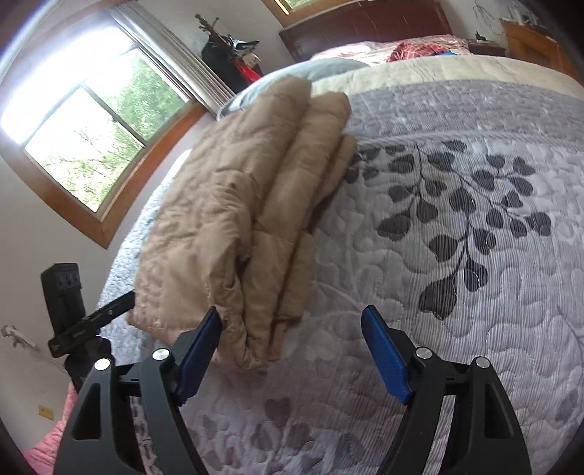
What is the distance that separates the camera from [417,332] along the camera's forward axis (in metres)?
0.096

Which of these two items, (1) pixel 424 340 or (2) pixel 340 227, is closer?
(1) pixel 424 340

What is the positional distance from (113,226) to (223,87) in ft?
4.712

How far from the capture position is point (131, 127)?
46.62 inches

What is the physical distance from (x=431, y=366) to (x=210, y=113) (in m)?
2.117

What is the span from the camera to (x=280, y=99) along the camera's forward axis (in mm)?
157

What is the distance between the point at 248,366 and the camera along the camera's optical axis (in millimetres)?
118

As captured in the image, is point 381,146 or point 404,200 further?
point 381,146

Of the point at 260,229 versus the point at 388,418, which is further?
the point at 260,229

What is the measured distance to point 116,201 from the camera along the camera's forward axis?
1.117 m

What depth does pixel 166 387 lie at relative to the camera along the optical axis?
54 millimetres

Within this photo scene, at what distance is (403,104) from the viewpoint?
19.6 centimetres

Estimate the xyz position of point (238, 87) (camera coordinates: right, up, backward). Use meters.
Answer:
(-0.506, 1.537, -1.681)

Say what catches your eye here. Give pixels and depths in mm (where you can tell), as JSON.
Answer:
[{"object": "quilt", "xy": [456, 256], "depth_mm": 103}, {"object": "window", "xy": [84, 139]}, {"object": "jacket", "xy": [248, 219]}]

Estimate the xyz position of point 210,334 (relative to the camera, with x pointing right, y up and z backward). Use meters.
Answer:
(-0.038, -0.040, -0.093)

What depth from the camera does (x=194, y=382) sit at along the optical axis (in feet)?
0.223

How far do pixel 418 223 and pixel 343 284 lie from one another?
63 mm

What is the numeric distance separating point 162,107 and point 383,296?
2.072 meters
